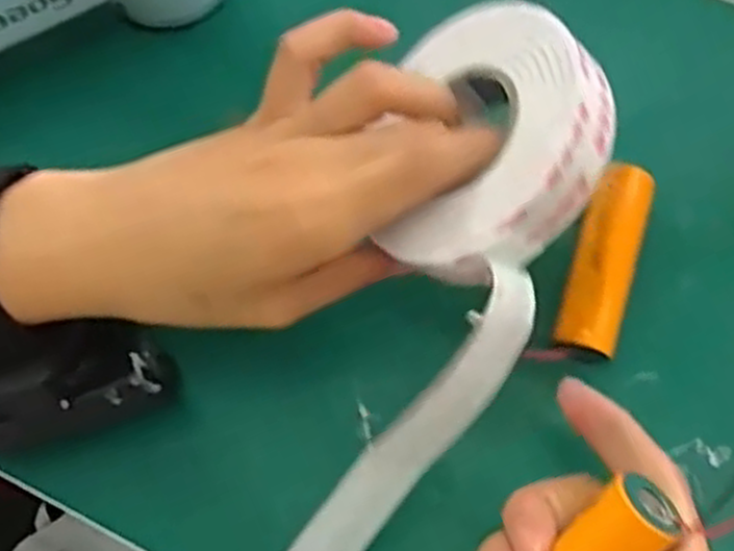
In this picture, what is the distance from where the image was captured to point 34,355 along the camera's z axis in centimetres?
28.1

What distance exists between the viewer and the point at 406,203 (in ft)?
0.801

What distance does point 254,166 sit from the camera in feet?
0.813

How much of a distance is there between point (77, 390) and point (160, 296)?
0.049 meters

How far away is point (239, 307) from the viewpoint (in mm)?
260

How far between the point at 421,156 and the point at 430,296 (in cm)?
7.7

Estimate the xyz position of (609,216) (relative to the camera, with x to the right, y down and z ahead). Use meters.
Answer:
(0.088, -0.021, 0.286)

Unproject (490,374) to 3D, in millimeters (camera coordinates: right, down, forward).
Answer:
(36, 29, 233)

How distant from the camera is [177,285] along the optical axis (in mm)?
257

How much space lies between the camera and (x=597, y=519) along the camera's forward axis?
8.16 inches

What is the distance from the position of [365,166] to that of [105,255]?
0.082 m

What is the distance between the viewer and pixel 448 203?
243 millimetres

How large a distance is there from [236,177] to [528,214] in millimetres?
86

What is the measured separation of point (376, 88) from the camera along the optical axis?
24.9 cm

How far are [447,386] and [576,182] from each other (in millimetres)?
69

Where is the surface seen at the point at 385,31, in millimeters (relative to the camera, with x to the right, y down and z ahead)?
(7, -79, 273)

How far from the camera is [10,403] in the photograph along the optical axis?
0.942ft

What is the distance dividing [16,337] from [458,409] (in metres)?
0.143
